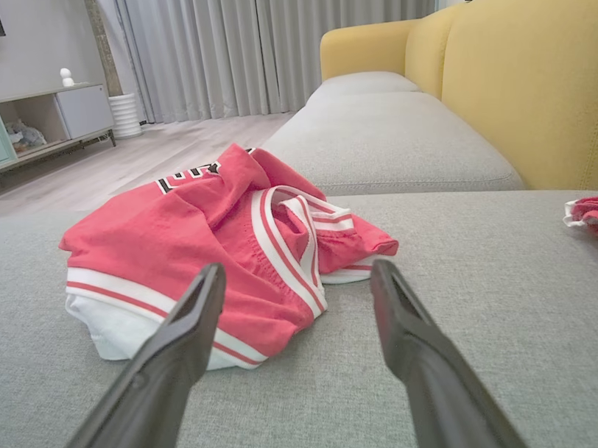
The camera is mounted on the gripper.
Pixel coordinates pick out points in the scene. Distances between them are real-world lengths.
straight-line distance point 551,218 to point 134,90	431 centimeters
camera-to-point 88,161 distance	261 centimeters
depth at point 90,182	212 centimeters
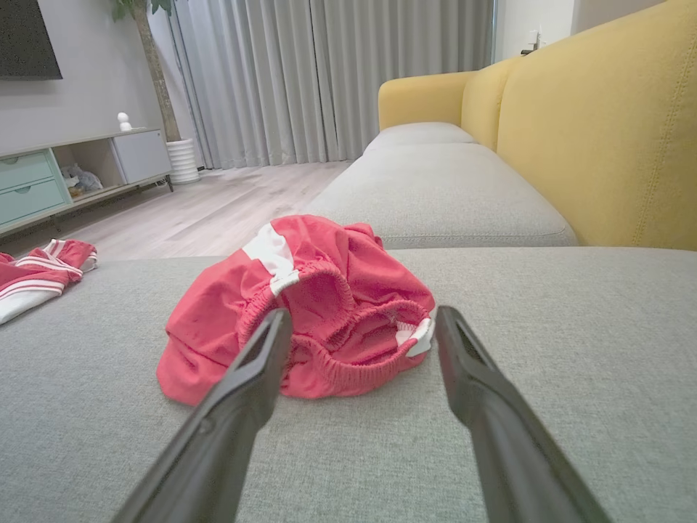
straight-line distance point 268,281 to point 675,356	29 centimeters
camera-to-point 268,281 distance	23 centimeters
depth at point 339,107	365 centimeters
